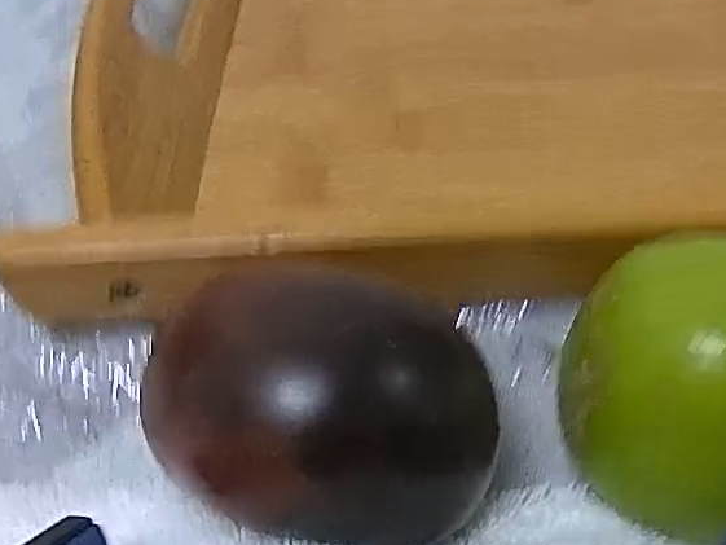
Is the width of the dark purple fruit above 8.1 cm? Answer in JSON.
=> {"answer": false}
In terms of depth, which comes first from the camera: the bamboo tray or the dark purple fruit? Answer in JSON.
=> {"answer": "dark purple fruit"}
camera to the green apple distance pls
Measure in centimetres. Answer in JSON.
=> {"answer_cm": 16.1}
